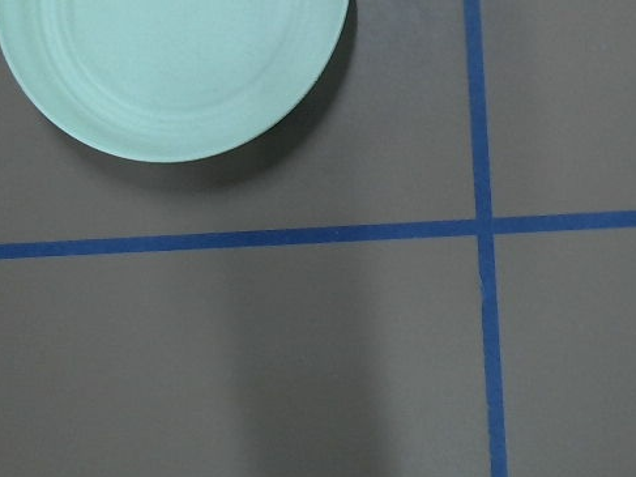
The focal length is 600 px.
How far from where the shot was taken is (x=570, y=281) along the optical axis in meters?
0.366

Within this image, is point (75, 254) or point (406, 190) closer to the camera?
point (406, 190)

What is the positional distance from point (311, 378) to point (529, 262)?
0.157 m

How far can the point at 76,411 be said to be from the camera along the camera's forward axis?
0.415 m

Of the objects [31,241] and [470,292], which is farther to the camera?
[31,241]

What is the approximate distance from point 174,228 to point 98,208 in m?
0.054

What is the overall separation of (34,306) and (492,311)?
0.304 m

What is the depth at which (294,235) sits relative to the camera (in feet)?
1.285

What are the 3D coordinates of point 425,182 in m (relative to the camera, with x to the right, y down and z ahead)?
(0.068, -0.036, 0.378)

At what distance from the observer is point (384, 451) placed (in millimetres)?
384

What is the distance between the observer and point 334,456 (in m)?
0.389

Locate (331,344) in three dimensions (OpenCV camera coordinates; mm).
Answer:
(9, 68, 389)

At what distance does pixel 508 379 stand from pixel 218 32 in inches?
11.35

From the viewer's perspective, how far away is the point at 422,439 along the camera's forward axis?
380 millimetres

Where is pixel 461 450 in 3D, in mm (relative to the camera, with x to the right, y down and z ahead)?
(90, 133, 377)

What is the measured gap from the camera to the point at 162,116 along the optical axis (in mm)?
394

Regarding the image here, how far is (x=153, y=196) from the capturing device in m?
0.406

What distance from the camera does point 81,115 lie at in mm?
389

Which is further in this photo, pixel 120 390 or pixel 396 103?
pixel 120 390

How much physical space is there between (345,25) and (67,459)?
0.342 meters

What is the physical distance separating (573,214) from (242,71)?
0.228 meters
